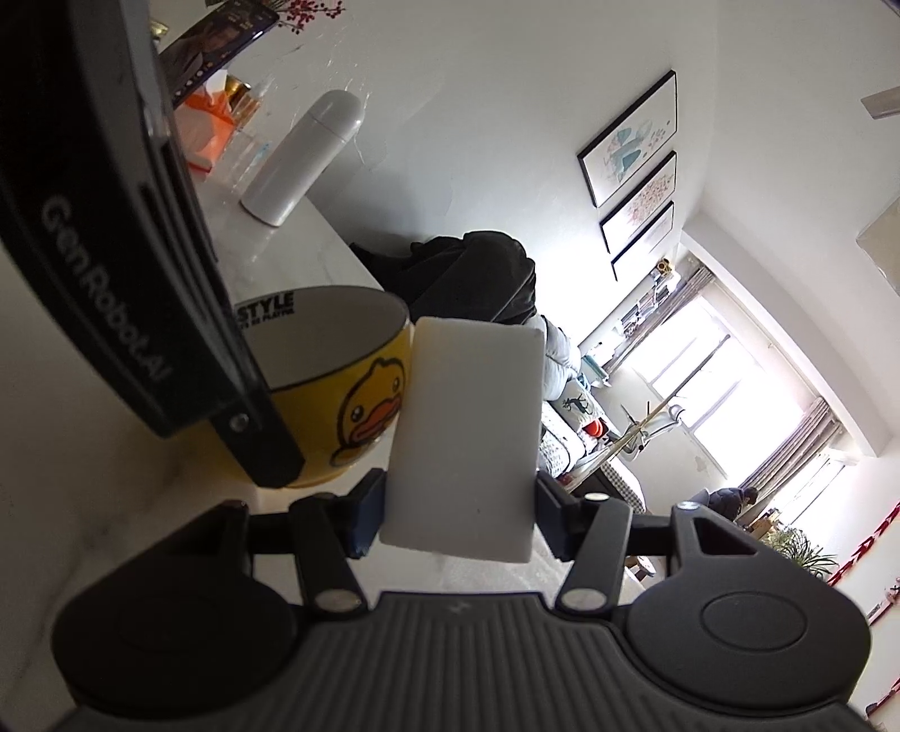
Operator: check: width of the white sponge block located at (464, 451) < 110 mm?
Robot: yep
Operator: Quick one: depth of the white sponge block located at (464, 451) (mm)?
Robot: approximately 140 mm
Operator: Please report the distance between the lens and the white cylindrical bottle located at (332, 120). (Unit: mm)
Robot: approximately 396 mm
